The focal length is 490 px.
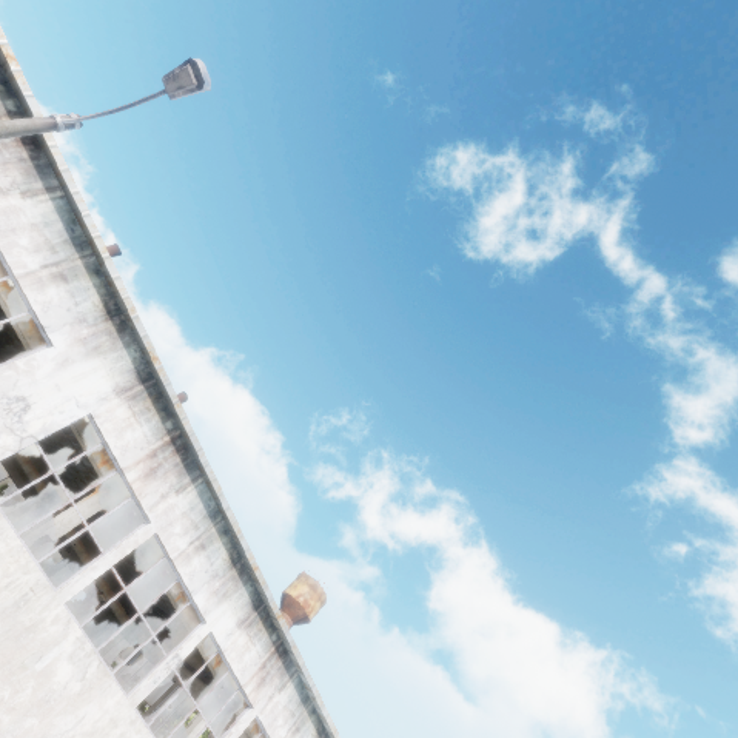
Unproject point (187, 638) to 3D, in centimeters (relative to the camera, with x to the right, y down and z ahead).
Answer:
(-558, 832, 1621)

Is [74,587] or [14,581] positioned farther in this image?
[74,587]

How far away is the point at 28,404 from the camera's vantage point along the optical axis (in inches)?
495

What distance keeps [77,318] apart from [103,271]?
4.59 ft

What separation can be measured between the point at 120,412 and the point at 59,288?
3.62 meters

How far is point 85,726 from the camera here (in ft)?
46.0

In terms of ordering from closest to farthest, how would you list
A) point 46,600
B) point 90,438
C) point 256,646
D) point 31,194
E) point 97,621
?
point 31,194
point 46,600
point 90,438
point 256,646
point 97,621

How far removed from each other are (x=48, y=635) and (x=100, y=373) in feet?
21.7

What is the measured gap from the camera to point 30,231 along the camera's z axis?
1233cm

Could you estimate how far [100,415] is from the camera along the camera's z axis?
13.8 metres

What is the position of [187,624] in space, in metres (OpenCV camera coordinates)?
(-6.65, 9.39, 19.28)

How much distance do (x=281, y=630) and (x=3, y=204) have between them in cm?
1574

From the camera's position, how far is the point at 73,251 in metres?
13.0

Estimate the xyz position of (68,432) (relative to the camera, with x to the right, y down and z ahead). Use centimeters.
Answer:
(-1161, 236, 2005)

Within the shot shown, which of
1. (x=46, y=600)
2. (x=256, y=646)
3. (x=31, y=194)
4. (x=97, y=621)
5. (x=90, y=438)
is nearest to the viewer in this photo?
(x=31, y=194)

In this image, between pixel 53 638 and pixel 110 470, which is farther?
pixel 110 470

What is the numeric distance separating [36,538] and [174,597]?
17.8ft

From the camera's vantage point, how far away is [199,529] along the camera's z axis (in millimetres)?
16136

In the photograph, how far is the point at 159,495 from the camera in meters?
15.1

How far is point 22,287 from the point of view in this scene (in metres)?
12.3

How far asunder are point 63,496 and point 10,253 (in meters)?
22.5

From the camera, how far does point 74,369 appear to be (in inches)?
522
